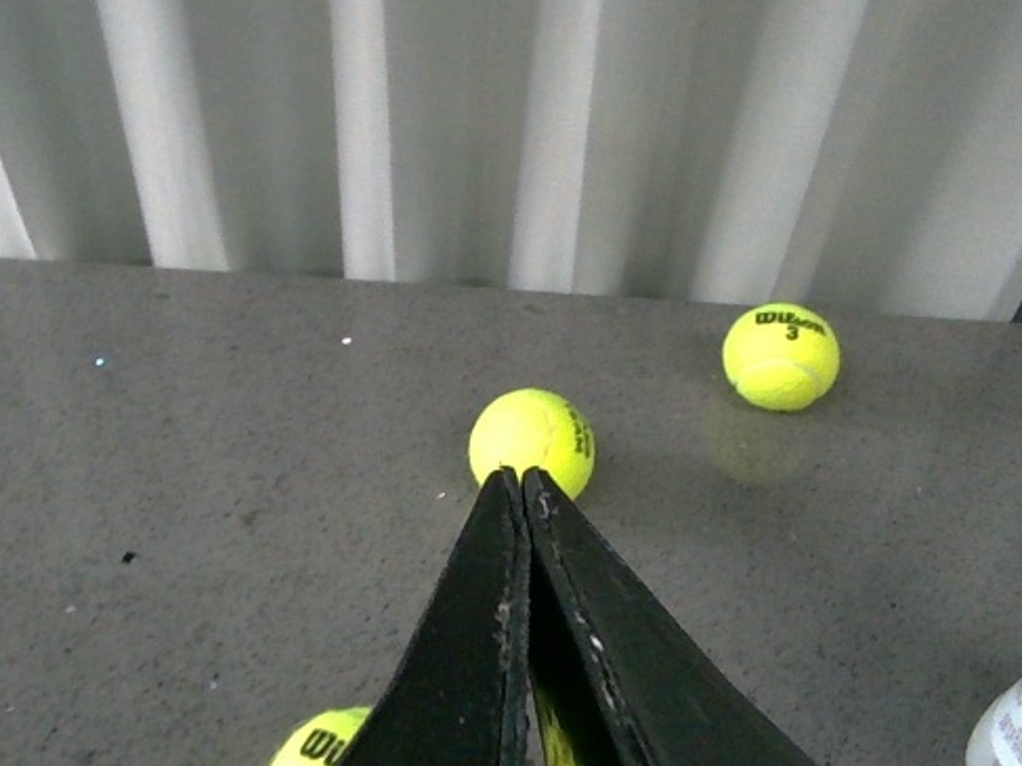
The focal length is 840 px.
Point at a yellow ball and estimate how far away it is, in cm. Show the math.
Pixel: (783, 353)
Edges: (780, 303), (780, 410)
Span in the image = 410 - 303 = 107 px
True span ~ 6.7 cm
Distance from the camera = focal length * true span / span in the image = 840 * 6.7 / 107 = 52.6 cm
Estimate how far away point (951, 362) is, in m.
0.60
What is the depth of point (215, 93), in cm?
58.9
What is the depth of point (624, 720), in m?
0.06
